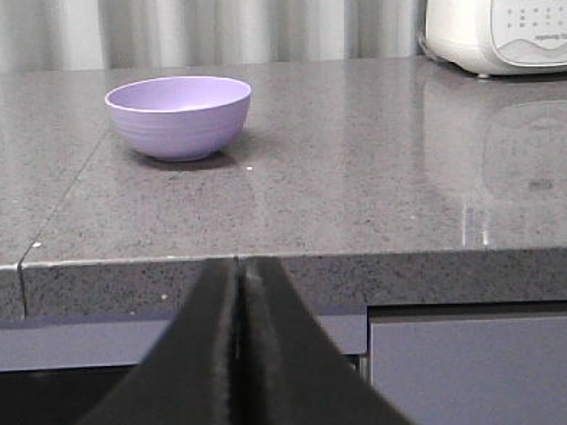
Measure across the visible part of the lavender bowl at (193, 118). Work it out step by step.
Physical size ≈ 11.4 cm
Edges: (111, 118), (245, 118)
Size in pixels = 245 - 111 = 134 px
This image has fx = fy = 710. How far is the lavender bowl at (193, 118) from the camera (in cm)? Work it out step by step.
Depth = focal length × physical size / size in pixels = 710 × 11.4 / 134 = 60.4 cm
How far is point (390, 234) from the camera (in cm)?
47.1
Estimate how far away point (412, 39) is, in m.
1.05
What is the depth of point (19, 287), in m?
0.46
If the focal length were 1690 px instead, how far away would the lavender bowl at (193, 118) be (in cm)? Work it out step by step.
Depth = focal length × physical size / size in pixels = 1690 × 11.4 / 134 = 143.8 cm
